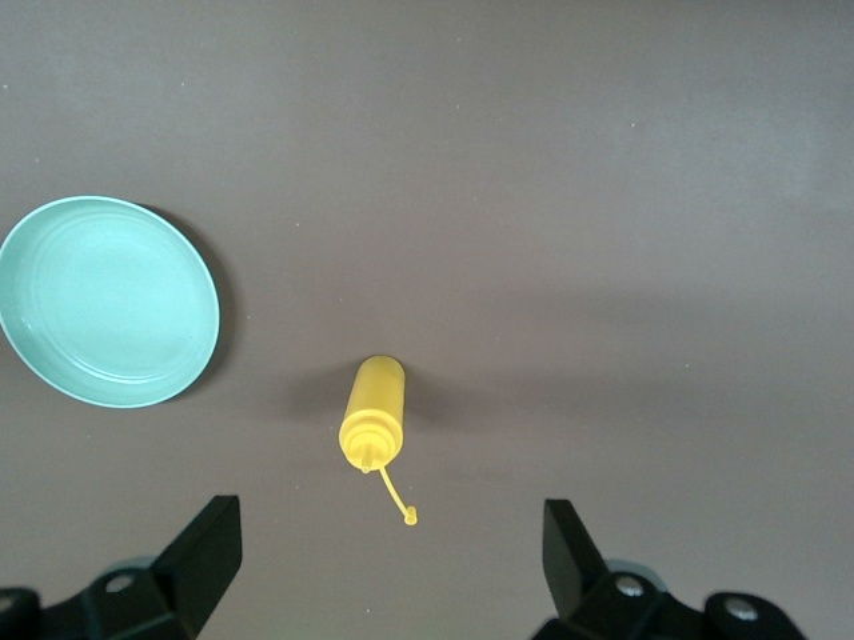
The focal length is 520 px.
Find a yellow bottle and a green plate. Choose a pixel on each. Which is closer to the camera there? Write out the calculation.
Yellow bottle: pixel (371, 427), depth ~ 37.5 cm
Green plate: pixel (111, 307), depth ~ 48.6 cm
Comparison: 37.5 < 48.6
Closer to the camera: yellow bottle
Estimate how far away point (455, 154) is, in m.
0.464
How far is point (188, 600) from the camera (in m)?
0.118
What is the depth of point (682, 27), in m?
0.443
